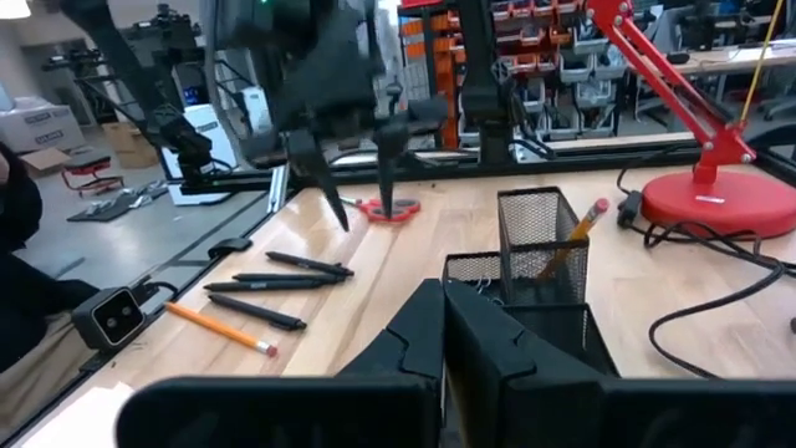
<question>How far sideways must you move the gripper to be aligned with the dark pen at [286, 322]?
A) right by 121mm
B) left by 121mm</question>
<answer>B) left by 121mm</answer>
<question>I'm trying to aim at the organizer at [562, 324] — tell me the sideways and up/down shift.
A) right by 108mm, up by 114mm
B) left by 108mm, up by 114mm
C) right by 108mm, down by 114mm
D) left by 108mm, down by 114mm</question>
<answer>C) right by 108mm, down by 114mm</answer>
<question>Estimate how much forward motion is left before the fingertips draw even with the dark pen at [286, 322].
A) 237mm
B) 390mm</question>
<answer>A) 237mm</answer>
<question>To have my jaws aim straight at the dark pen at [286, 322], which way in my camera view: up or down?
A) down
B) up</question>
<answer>A) down</answer>
